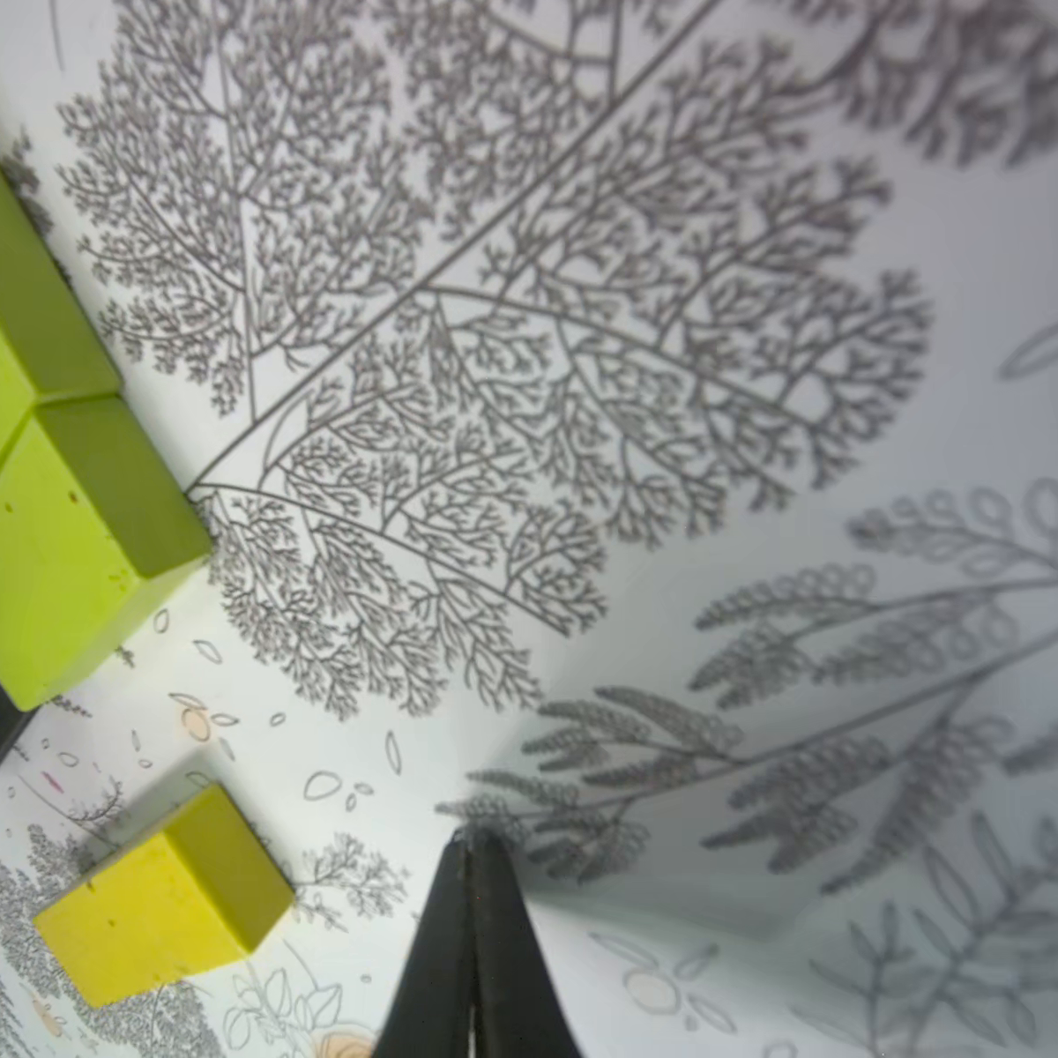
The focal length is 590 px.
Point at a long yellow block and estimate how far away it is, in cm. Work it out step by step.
Pixel: (158, 905)
Opposite edges: (121, 851), (212, 970)
Apparent size = √((212 − 121)² + (970 − 851)²) = 150 px
Real size ≈ 3.0 cm
Distance = focal length × real size / apparent size = 590 × 3.0 / 150 = 11.8 cm
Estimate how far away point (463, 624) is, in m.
0.09
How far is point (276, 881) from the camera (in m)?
0.12
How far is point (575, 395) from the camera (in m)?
0.07
